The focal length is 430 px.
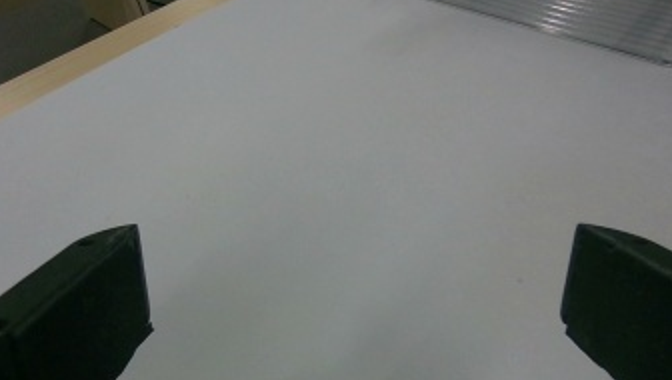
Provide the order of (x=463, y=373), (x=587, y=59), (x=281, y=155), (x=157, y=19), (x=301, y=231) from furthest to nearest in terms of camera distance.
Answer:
(x=157, y=19)
(x=587, y=59)
(x=281, y=155)
(x=301, y=231)
(x=463, y=373)

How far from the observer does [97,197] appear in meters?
0.254

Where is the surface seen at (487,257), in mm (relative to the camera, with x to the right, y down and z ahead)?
(74, 33, 214)

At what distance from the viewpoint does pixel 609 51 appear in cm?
33.5

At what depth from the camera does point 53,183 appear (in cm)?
26.5

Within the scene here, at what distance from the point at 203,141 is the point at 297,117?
0.065 meters

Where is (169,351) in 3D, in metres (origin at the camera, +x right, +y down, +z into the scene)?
(-0.074, 0.072, 0.186)

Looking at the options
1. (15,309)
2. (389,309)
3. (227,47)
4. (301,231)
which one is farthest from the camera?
(227,47)

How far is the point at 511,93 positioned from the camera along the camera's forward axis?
305mm

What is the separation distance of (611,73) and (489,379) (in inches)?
9.85

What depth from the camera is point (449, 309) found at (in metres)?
0.195

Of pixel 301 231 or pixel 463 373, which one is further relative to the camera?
pixel 301 231

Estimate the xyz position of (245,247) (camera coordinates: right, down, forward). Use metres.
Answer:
(-0.048, 0.030, 0.224)

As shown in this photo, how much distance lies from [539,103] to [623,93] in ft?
0.190

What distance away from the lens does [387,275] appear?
0.209 m

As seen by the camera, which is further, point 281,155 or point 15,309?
point 281,155

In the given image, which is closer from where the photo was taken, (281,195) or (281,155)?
(281,195)

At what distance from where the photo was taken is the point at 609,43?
13.30 inches

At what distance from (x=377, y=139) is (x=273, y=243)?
99mm

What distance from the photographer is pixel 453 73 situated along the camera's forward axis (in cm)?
32.5

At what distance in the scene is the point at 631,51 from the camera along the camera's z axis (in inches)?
12.97

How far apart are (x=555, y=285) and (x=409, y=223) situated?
0.074m

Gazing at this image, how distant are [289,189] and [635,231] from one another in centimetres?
18.1
